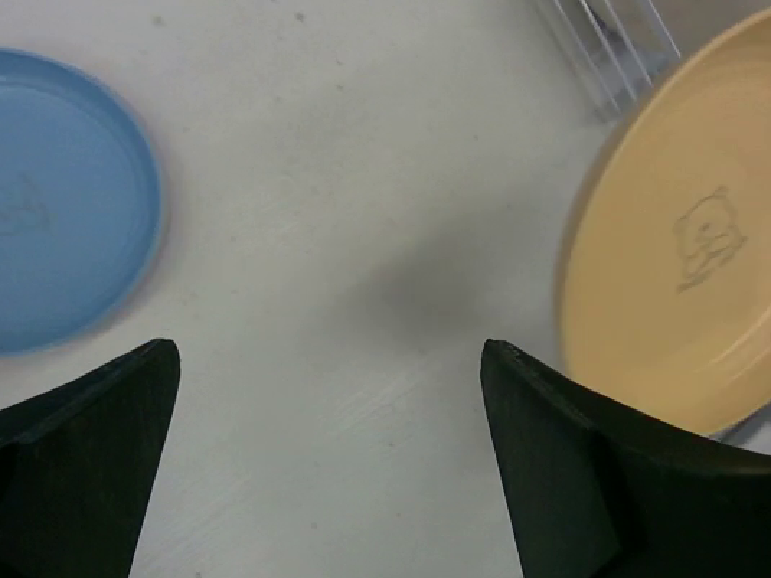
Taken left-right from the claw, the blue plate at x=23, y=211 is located 8.2in to the left.
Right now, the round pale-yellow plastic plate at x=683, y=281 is 8.3in from the gripper tips.
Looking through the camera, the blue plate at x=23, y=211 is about 14.4in away.
